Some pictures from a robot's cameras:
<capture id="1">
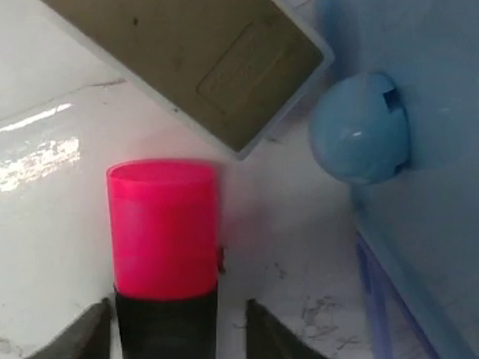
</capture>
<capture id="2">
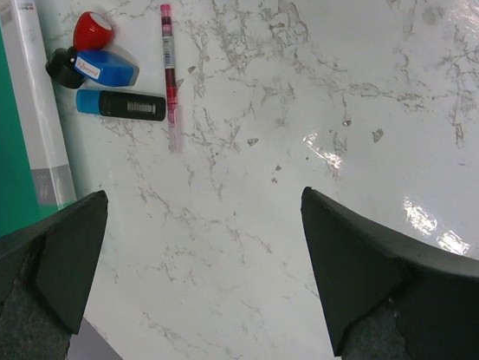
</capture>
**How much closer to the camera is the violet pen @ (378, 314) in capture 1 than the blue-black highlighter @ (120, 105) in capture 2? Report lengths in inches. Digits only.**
7.7

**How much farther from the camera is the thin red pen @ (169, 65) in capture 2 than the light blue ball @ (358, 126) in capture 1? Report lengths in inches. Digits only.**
9.4

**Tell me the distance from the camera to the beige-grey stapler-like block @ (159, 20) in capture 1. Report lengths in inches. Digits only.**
3.3

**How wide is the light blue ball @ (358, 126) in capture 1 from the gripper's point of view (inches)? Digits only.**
0.6

